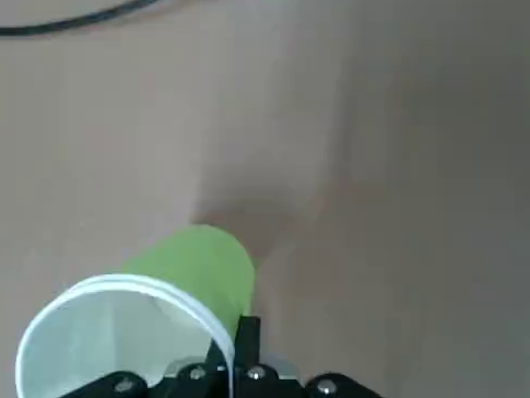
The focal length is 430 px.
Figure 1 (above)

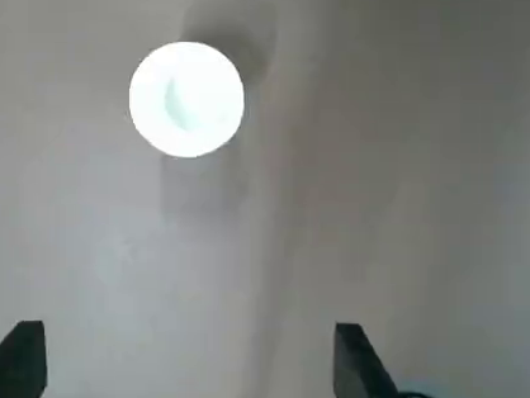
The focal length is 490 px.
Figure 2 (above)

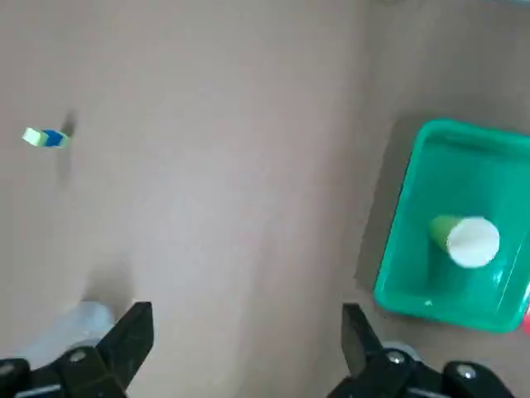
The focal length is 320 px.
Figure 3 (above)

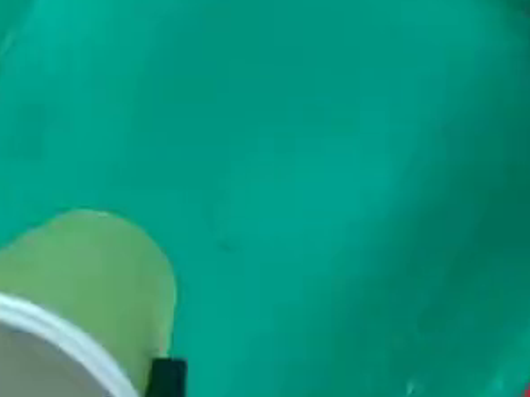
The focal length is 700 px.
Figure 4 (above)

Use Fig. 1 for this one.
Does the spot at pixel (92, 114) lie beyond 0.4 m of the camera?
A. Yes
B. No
B. No
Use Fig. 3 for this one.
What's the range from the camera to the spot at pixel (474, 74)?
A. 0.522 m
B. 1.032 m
A. 0.522 m
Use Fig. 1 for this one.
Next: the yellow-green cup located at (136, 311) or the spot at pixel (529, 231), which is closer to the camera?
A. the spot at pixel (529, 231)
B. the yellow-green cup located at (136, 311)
B. the yellow-green cup located at (136, 311)
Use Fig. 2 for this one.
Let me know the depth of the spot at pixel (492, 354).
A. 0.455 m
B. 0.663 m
A. 0.455 m
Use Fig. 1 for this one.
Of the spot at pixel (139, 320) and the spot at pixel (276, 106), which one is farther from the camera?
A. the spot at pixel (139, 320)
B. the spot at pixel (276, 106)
B. the spot at pixel (276, 106)
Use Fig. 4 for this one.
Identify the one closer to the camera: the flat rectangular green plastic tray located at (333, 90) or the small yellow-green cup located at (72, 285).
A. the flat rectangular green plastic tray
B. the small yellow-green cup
B. the small yellow-green cup
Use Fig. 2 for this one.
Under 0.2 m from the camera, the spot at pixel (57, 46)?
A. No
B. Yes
A. No
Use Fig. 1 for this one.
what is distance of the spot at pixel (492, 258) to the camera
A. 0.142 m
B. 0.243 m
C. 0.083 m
B. 0.243 m
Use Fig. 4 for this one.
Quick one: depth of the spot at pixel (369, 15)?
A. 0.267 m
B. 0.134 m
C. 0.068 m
A. 0.267 m
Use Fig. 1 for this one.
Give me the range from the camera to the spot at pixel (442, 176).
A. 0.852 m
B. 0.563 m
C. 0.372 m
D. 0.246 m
D. 0.246 m
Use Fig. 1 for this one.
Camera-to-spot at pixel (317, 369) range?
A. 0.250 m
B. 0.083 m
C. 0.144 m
A. 0.250 m
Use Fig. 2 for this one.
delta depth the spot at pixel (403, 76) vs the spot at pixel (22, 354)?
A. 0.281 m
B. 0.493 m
A. 0.281 m
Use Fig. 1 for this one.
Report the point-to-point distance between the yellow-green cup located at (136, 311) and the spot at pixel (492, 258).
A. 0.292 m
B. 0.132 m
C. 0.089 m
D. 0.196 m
D. 0.196 m
